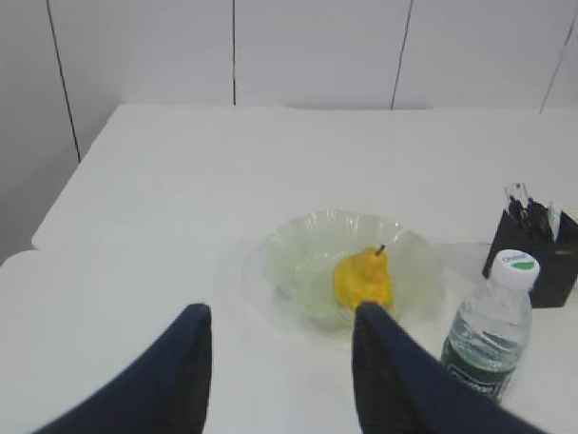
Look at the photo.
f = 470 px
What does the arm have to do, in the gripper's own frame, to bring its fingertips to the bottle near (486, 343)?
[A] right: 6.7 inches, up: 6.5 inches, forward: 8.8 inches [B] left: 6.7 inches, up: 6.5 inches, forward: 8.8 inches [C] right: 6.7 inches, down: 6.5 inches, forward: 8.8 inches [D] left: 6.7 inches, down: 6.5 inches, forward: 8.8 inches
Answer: C
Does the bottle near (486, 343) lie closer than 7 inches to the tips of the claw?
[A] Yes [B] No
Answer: B
